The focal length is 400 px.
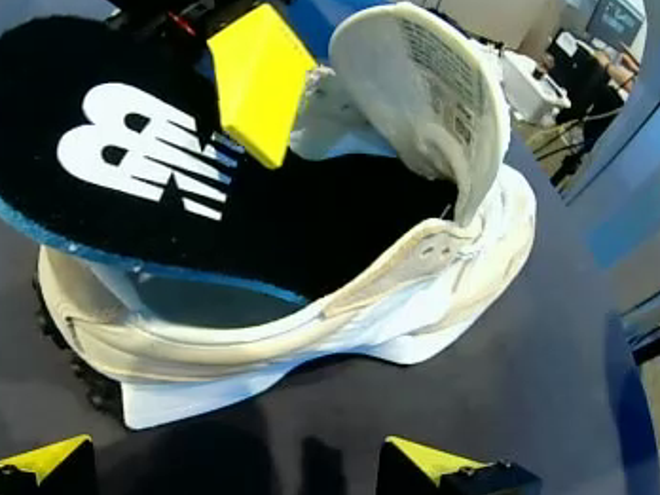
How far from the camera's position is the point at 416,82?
12.4 cm

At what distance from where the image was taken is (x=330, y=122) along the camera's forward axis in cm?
16.7

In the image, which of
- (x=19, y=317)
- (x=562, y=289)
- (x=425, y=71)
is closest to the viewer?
(x=425, y=71)

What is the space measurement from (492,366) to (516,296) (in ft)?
0.21

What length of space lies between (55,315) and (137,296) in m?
0.03

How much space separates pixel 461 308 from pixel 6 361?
0.24m

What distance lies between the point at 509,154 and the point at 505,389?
0.784 feet

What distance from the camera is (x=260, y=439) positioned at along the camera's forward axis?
0.18 metres

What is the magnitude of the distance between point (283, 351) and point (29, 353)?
0.480ft

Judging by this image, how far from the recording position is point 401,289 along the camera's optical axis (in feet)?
0.46

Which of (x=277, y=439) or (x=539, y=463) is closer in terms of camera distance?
(x=277, y=439)

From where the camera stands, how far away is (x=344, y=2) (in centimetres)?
47.3

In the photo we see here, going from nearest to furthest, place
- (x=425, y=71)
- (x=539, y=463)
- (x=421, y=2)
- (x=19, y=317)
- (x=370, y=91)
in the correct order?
(x=425, y=71) < (x=370, y=91) < (x=19, y=317) < (x=539, y=463) < (x=421, y=2)

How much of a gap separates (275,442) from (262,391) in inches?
1.07

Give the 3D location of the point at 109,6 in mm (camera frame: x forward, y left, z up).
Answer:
(357, 235, 295)

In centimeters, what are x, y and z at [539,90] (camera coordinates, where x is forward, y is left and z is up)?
(186.2, -118.1, 86.4)

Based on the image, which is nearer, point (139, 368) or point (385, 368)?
point (139, 368)

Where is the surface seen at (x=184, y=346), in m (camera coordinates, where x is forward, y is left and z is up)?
(0.112, 0.043, -0.030)

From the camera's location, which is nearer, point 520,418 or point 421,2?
point 520,418

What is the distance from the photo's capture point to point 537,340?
26.2 centimetres

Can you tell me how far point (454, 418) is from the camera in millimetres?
213

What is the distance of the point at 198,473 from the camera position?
160 millimetres

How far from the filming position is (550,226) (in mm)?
335
